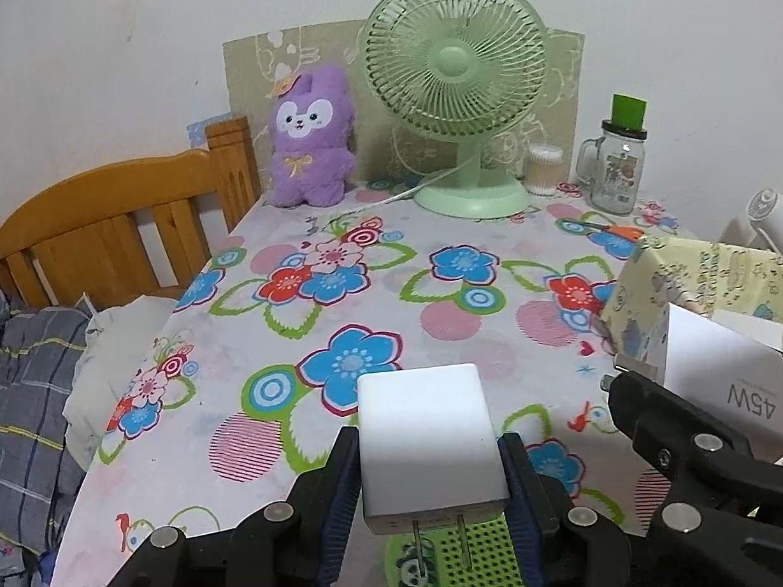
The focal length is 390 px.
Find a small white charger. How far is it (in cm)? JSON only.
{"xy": [426, 442], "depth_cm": 10.5}
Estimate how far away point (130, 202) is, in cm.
56.4
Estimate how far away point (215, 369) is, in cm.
29.7
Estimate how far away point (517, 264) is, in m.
0.415
